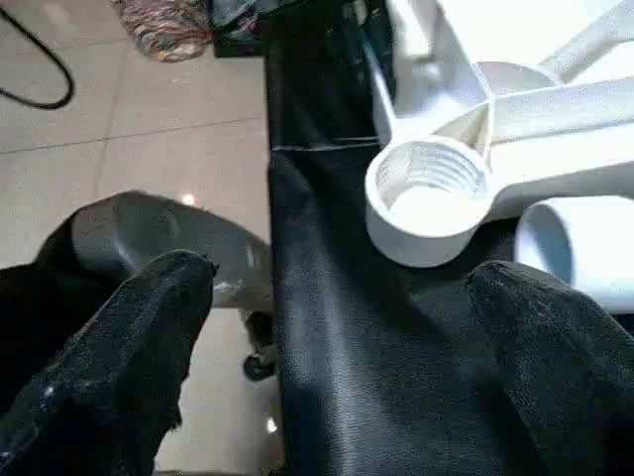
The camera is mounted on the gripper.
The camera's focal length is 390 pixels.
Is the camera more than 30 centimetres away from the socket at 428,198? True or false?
False.
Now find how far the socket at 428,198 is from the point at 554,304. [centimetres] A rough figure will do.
13 centimetres.
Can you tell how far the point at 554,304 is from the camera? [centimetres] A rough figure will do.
7 centimetres.
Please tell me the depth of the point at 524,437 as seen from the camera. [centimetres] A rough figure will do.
14 centimetres.
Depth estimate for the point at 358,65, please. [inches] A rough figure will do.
10 inches.
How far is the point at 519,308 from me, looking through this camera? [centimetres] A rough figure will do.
8 centimetres.
